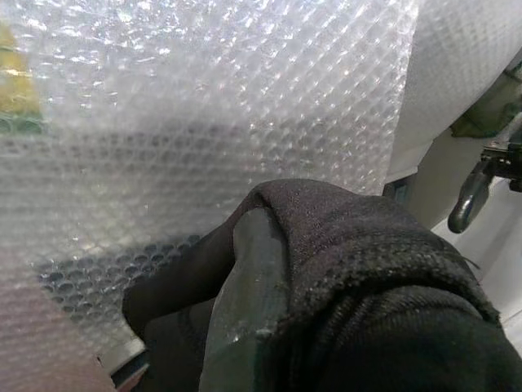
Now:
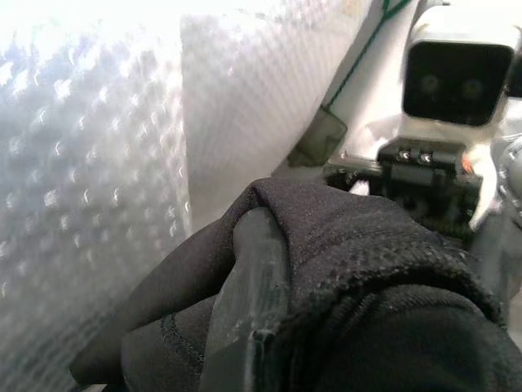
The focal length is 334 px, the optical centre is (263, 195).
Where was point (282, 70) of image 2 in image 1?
[481, 19]
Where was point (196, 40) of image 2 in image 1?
out of view
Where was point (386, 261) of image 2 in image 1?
on the gripper
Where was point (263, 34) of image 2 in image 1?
out of view
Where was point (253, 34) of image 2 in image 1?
out of view
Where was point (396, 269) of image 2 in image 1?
on the gripper
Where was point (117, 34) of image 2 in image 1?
out of view
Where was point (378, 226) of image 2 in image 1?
on the gripper
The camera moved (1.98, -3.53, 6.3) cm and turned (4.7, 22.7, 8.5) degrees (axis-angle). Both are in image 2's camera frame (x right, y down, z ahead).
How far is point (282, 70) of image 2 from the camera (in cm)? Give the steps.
Match in image 1: (481, 19)
Lens distortion: small
Corrected for the turn = (481, 19) rotated by (-4.7, -22.7, -8.5) degrees = (300, 57)
Parallax in x = 300 - 282 = 18 px
Pixels from centre = 300 - 263 = 37 px
Depth = (focal length * move right - pixels from centre * move ahead) / parallax = (334 * 1.98 - 37 * 6.3) / 18 = (661.32 - 233.1) / 18 = 428.22 / 18 = 23.8 cm
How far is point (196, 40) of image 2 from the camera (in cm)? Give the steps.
Match in image 1: out of view, so can't triangulate
Estimated depth ≈ 16.0 cm
